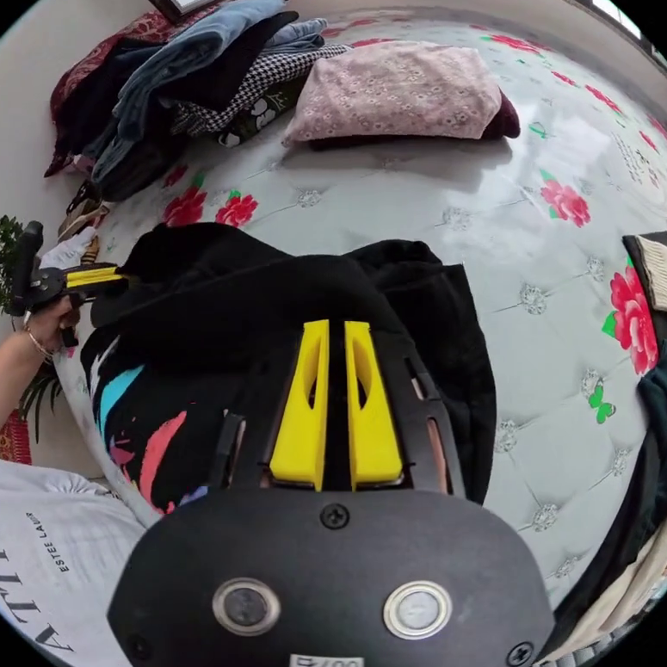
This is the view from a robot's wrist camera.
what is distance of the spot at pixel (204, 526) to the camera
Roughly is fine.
4 cm.

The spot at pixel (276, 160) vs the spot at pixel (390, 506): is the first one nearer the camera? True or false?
False.

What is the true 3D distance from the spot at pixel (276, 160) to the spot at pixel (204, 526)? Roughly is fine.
46 cm.

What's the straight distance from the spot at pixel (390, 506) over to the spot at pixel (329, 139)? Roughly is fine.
43 cm.

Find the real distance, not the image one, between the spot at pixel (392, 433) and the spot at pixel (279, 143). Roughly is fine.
49 cm.

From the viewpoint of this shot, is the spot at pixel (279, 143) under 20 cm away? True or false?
False.

